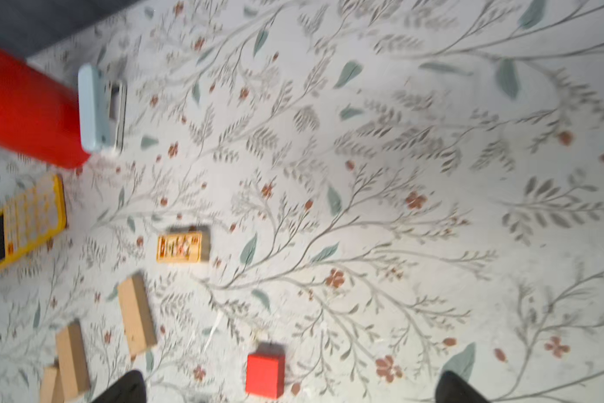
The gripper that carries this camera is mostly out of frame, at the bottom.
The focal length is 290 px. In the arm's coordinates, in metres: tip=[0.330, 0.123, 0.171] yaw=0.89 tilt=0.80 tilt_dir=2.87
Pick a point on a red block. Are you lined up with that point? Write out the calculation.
Red block: pixel (267, 366)
Spot straight below the gripper: (364, 334)
Gap right in the image ≈ -0.080 m
Gap up in the image ≈ -0.025 m
Image right, in the arm's axes = (cos(yaw), sin(yaw)) = (cos(0.89), sin(0.89)) = (0.629, 0.777)
Image up, in the arm's axes = (-sin(yaw), cos(yaw)) = (-0.777, 0.629)
Move = gap right × image right + gap up × image up = -0.080 × (0.629, 0.777) + (-0.025) × (-0.777, 0.629) = (-0.031, -0.078) m
Goal = tip + move = (0.330, 0.123) + (-0.031, -0.078) = (0.299, 0.045) m
Length of the move = √((-0.031)² + (-0.078)²) = 0.084 m
Lined up (within 0.02 m)? 0.084 ≥ 0.02, so no
